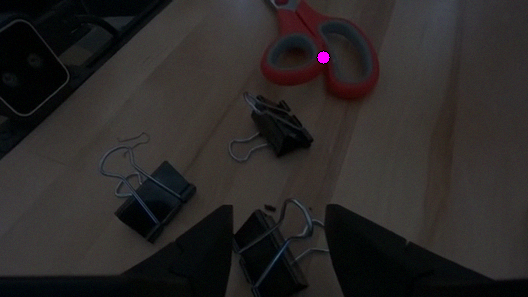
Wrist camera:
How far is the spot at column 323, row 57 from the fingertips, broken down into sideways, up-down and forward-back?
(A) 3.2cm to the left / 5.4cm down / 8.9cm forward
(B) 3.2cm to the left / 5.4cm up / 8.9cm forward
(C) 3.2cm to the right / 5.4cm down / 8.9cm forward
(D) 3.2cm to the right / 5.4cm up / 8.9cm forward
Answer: D
